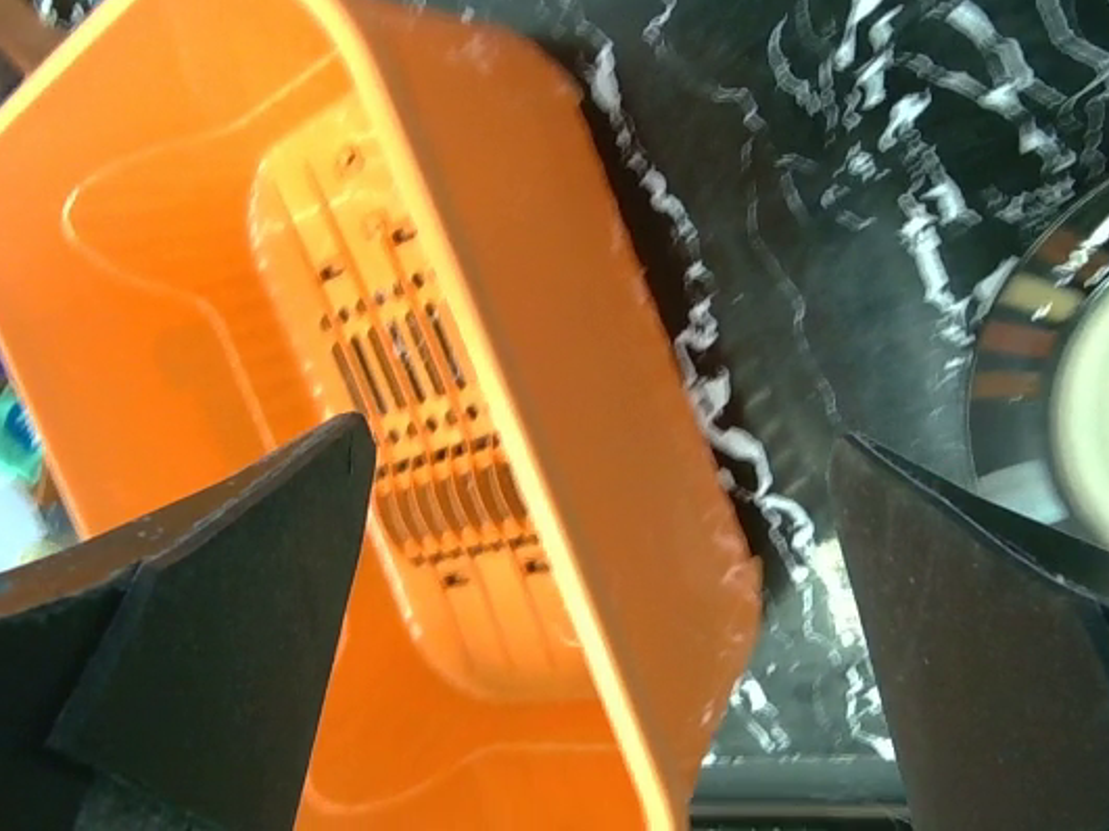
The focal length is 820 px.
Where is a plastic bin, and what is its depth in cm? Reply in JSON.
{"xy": [280, 199], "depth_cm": 46.1}
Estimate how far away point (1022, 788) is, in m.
0.080
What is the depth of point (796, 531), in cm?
39.4
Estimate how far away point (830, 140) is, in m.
0.343
